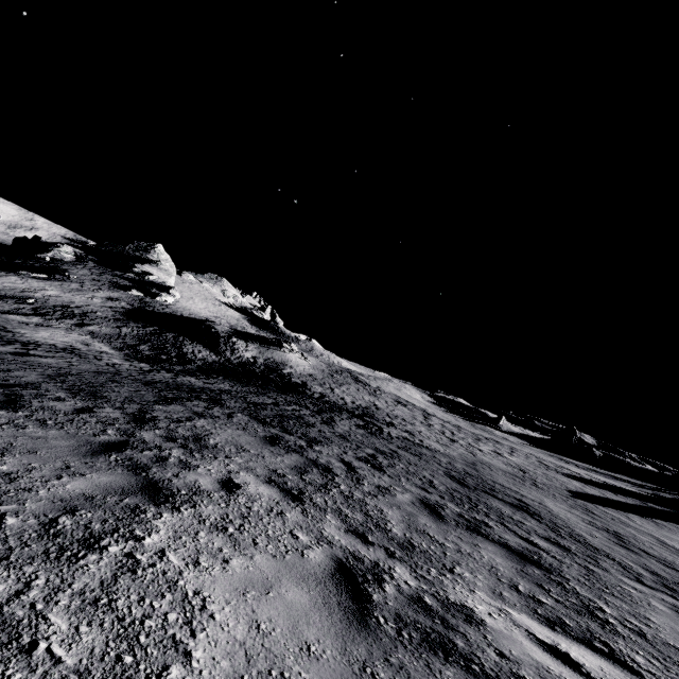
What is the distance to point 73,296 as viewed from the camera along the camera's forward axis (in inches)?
1497

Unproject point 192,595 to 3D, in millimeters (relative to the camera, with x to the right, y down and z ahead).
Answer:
(-1060, 1848, 2449)

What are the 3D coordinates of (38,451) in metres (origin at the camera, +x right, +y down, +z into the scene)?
(-3.83, 1.42, 4.32)

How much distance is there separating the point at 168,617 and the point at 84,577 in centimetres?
66

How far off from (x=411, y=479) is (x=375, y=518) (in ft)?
12.3

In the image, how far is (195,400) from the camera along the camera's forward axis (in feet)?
38.4

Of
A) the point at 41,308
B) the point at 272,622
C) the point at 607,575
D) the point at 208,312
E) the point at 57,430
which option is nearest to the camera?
the point at 272,622

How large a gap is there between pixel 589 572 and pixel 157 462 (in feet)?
24.5

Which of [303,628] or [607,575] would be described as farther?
[607,575]

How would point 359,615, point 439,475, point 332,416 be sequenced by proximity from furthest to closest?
point 332,416 → point 439,475 → point 359,615

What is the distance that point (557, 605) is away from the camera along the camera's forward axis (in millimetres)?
4332

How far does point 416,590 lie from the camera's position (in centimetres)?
363

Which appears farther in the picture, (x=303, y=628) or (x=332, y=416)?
(x=332, y=416)

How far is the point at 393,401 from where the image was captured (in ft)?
124

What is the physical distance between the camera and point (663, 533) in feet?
41.7

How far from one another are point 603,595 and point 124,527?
6508mm

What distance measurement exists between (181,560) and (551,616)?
13.9 feet

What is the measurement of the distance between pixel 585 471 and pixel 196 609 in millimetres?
41218

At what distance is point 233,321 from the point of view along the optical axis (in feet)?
225

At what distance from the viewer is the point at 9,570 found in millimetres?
2188

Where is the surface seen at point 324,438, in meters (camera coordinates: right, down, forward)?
(-0.49, 3.18, 10.88)

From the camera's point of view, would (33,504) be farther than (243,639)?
Yes

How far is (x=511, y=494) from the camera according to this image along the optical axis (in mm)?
10711
